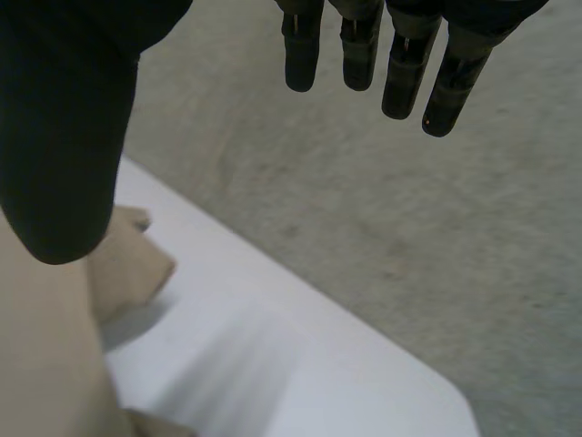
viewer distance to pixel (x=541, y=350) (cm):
61.9
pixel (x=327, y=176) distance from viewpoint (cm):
66.3
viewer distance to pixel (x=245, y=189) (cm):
71.0
